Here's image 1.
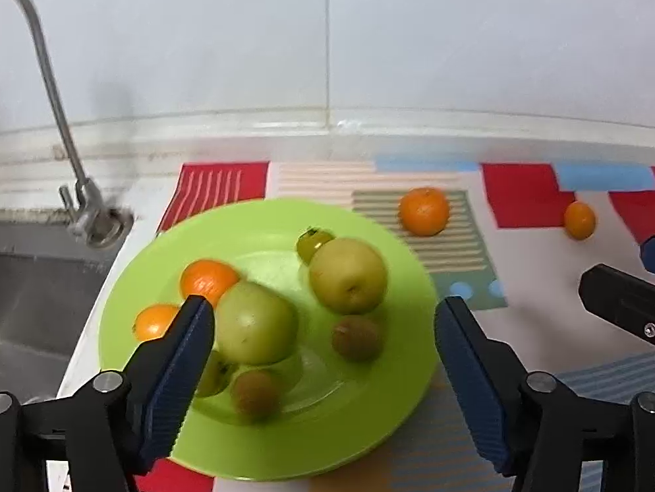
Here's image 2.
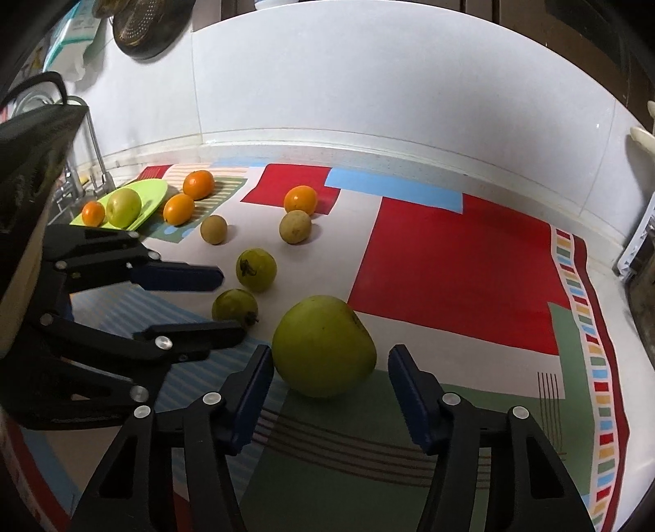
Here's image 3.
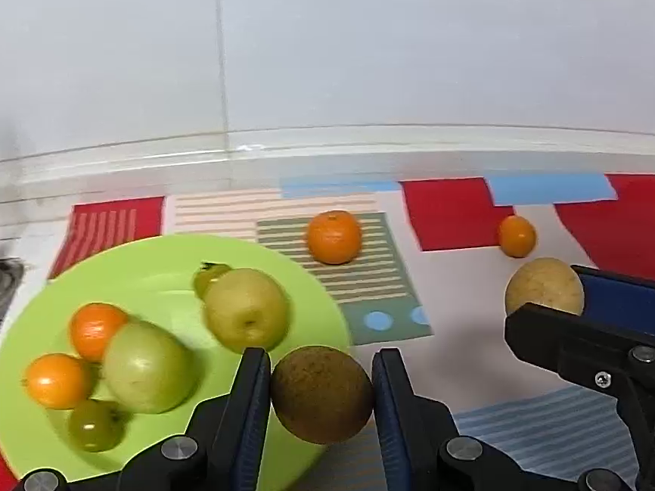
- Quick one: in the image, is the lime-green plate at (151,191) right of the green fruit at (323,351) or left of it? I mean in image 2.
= left
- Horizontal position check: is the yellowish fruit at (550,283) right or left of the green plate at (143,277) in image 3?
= right
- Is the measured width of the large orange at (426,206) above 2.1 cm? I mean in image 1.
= Yes
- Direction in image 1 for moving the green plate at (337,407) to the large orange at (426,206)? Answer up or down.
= up
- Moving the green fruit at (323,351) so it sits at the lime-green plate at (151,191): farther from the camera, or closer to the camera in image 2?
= farther
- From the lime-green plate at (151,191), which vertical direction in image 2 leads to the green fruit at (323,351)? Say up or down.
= down
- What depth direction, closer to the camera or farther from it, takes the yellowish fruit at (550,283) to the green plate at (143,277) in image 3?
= farther
